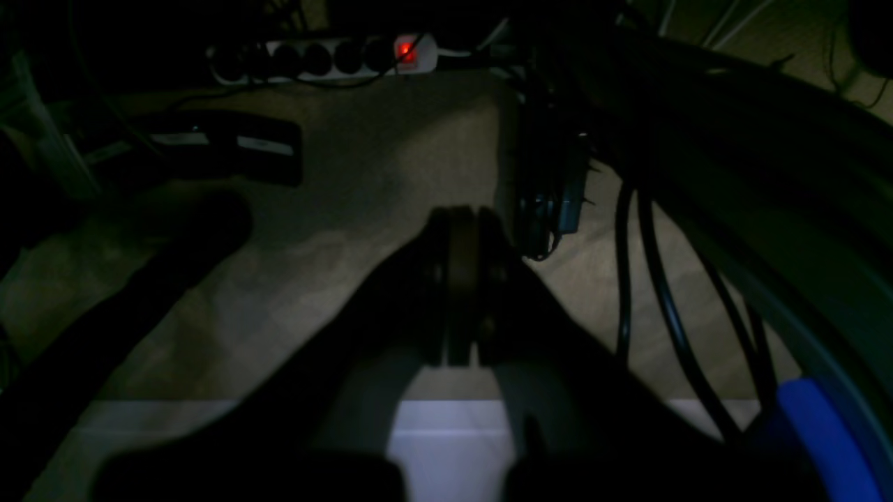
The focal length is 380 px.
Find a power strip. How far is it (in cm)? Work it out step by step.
Location: (283, 61)
Edge pixels: (210, 66), (438, 52)
Size in the image = √((438 - 210)² + (66 - 52)²) = 228 px
True size ≈ 31.4 cm
Depth = focal length · true size / size in the image = 380 · 31.4 / 228 = 52.3 cm
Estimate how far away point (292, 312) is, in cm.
90.1
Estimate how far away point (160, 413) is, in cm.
106.6
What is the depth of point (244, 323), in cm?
92.9
